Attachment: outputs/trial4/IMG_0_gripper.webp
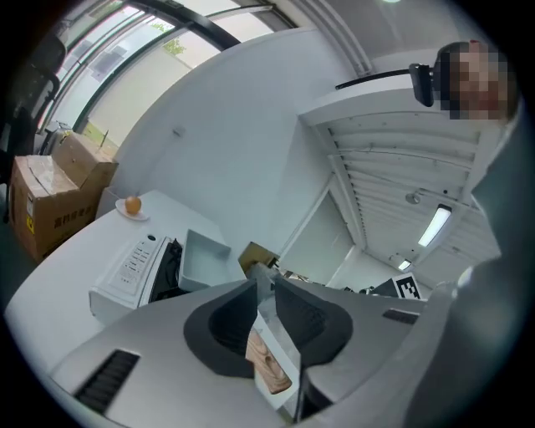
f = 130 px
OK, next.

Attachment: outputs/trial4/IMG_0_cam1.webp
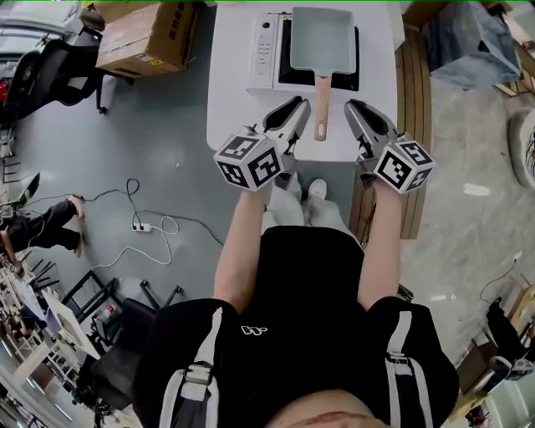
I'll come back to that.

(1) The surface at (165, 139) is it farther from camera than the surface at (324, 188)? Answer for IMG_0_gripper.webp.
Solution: no
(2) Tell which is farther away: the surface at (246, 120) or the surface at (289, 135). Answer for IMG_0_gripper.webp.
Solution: the surface at (289, 135)
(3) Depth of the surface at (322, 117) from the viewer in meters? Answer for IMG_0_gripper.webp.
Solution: 1.19 metres
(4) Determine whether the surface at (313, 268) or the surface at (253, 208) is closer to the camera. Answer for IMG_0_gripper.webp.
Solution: the surface at (253, 208)
